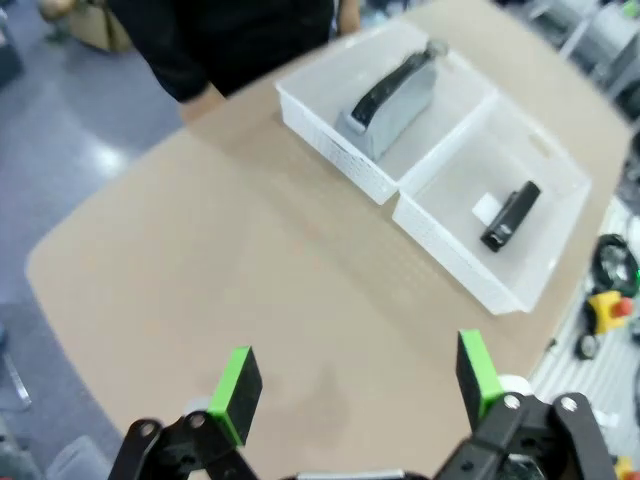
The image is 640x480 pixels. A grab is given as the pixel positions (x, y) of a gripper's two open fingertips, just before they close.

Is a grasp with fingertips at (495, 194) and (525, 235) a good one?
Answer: Yes

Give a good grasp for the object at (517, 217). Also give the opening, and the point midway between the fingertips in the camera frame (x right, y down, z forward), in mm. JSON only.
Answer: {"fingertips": [[496, 205], [521, 228]], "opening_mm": 51, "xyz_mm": [273, -42, 480]}

